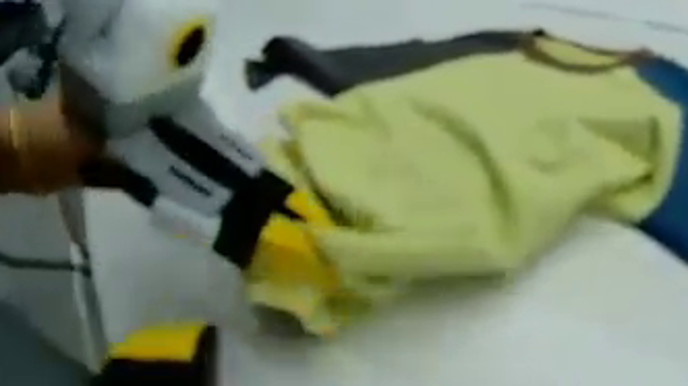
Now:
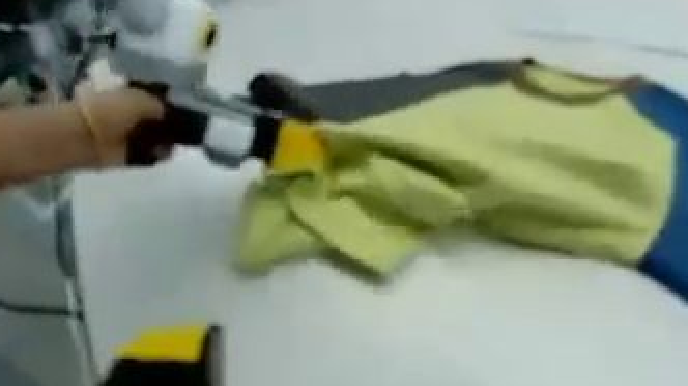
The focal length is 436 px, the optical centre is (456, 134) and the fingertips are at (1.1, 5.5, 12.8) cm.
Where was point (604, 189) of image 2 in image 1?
[610, 155]
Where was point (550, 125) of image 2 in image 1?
[559, 93]
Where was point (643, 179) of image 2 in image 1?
[649, 146]
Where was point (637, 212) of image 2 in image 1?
[642, 177]
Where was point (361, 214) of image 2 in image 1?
[370, 176]
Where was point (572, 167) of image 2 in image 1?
[580, 133]
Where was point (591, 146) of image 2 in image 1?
[599, 114]
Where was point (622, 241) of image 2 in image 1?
[628, 204]
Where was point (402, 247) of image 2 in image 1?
[411, 208]
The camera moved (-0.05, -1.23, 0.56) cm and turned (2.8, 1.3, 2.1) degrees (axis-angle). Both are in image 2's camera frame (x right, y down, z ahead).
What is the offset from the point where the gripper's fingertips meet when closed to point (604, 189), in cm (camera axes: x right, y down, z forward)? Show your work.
In image 1: (610, 155)
Lens distortion: too large to triangulate
Depth by eye ≈ 25.4 cm
Right of the camera ≈ 9.0 cm
Down from the camera ≈ 3.4 cm
Offset = (right, down, depth) - fingertips = (9.0, 3.4, 25.4) - (1.1, 5.5, 12.8) = (7.9, -2.1, 12.6) cm
Between the fingers? no
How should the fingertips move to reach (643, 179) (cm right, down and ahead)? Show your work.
In image 1: (649, 146)
Lens distortion: too large to triangulate
Depth by eye ≈ 25.5 cm
Right of the camera ≈ 11.7 cm
Down from the camera ≈ 2.8 cm
Offset = (right, down, depth) - fingertips = (11.7, 2.8, 25.5) - (1.1, 5.5, 12.8) = (10.6, -2.7, 12.7) cm
Between the fingers? no
